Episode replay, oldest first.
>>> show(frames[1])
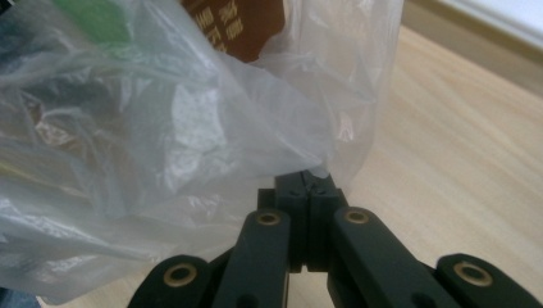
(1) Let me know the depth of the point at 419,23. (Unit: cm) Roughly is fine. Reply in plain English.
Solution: The camera is 18 cm from the point at 419,23.
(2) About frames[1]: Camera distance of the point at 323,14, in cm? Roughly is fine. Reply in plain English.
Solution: Looks like 18 cm.
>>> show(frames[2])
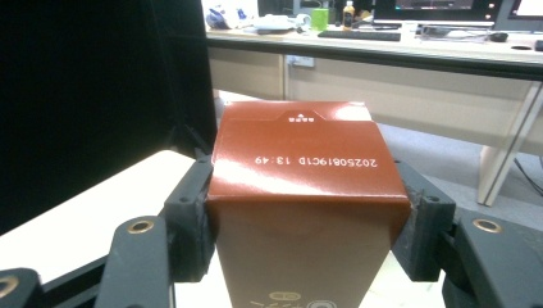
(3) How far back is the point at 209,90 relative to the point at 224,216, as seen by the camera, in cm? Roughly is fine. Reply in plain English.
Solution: My estimate is 135 cm.
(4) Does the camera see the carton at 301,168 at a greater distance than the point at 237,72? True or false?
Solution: False.
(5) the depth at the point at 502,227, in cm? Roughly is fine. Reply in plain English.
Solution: It's 6 cm away.
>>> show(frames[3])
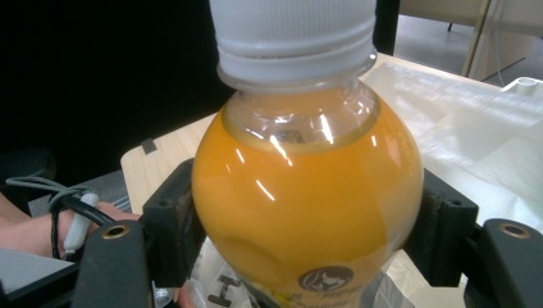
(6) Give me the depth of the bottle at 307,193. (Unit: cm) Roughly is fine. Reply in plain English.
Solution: 6 cm.
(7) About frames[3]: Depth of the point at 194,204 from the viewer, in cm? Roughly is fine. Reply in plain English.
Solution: 8 cm or so.
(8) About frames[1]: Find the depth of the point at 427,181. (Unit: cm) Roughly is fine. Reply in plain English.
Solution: About 15 cm from the camera.
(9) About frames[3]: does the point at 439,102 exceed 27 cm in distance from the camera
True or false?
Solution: True.
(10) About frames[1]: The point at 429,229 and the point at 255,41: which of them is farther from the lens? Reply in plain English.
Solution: Looks like the point at 255,41.
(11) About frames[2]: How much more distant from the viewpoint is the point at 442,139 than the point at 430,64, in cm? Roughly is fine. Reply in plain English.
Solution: The point at 442,139 is farther by 118 cm.
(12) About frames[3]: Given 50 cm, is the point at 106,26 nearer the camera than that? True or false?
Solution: False.
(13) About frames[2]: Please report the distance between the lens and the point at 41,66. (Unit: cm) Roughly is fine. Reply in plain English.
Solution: 104 cm or so.
